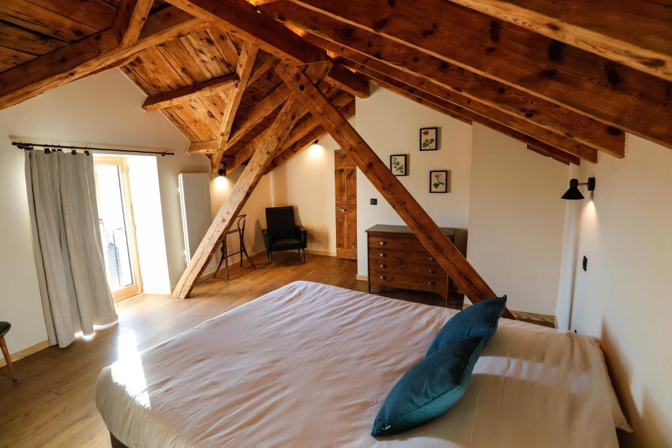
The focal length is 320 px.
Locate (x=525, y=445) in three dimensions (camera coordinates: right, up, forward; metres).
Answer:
(0.67, -0.79, 1.15)

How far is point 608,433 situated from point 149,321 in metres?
4.07

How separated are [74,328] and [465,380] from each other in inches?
152

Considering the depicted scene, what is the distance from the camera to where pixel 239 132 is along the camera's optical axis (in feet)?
14.8

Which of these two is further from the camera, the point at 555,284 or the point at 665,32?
the point at 555,284

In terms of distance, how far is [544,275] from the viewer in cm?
342

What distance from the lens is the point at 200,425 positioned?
137 centimetres

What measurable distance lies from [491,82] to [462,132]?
2.68 m

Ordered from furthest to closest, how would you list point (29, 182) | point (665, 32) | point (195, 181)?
point (195, 181)
point (29, 182)
point (665, 32)

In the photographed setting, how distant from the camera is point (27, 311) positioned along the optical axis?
3.07 m

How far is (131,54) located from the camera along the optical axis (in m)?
2.71

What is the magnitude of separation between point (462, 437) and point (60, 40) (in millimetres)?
3585

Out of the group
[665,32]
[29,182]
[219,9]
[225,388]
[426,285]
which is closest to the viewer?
[665,32]

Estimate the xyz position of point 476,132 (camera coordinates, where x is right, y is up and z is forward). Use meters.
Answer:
(1.50, 0.98, 3.46)

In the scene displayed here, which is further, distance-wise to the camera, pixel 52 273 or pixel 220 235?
pixel 220 235

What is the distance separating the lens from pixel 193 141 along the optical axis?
15.7 feet

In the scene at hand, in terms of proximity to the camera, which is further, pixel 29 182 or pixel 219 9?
pixel 29 182

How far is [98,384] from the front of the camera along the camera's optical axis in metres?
1.76

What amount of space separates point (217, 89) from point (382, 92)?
2.11 m

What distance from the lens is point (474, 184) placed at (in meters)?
3.55

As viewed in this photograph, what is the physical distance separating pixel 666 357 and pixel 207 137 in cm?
496

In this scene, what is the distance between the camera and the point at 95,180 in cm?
395

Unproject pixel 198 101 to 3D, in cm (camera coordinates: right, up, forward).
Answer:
(-174, 155, 409)
